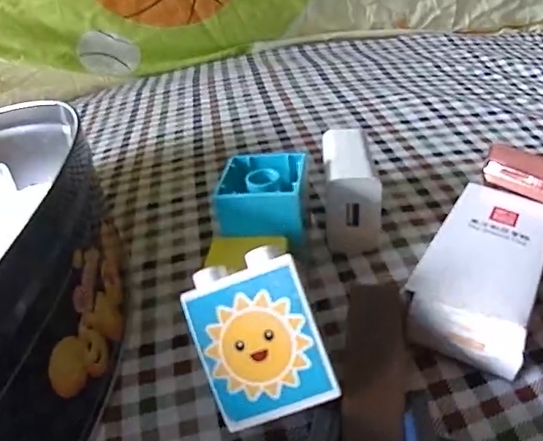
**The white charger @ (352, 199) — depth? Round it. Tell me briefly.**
Maybe 18 cm.

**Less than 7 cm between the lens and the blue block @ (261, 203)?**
no

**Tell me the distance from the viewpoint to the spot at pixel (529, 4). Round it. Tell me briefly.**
47 cm from the camera.

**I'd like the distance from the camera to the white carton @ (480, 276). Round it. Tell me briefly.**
13 cm from the camera.

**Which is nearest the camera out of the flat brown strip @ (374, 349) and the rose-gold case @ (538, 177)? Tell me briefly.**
The closer one is the flat brown strip.

